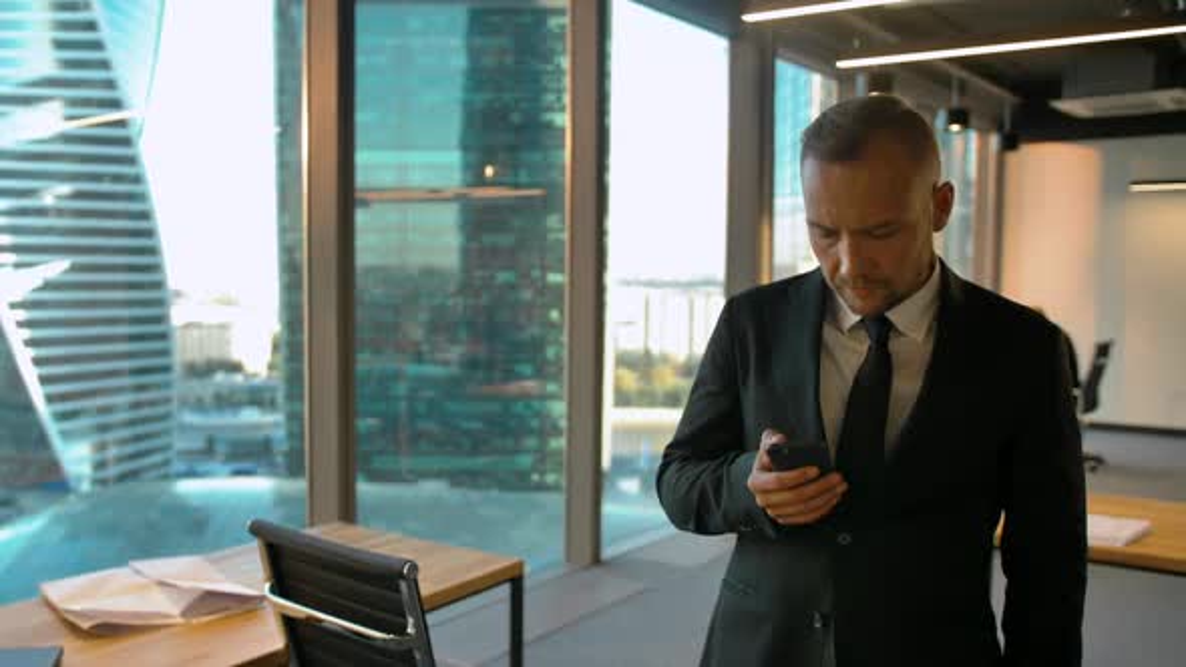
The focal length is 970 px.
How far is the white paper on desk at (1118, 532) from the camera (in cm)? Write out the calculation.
Edge pixels: (1087, 526), (1149, 529)
Real size ≈ 16.6 cm
Size in the image = √((1149 - 1087)² + (529 - 526)²) = 62 px
Distance = focal length × real size / size in the image = 970 × 16.6 / 62 = 259.7 cm
